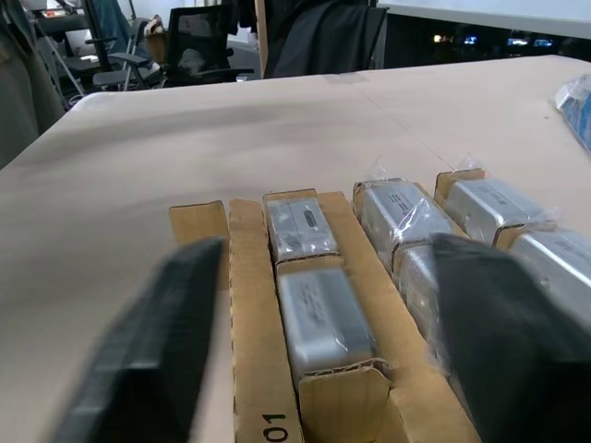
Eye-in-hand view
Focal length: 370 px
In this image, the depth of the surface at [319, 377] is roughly 96 millimetres.
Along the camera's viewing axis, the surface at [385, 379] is 98 millimetres out.
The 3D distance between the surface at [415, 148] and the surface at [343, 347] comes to 279 millimetres.
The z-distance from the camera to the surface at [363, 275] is 138 millimetres.
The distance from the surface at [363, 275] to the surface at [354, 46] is 1251 millimetres.
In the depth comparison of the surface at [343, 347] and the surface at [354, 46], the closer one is the surface at [343, 347].
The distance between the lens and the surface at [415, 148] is 340 millimetres.
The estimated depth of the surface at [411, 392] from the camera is 98 millimetres.
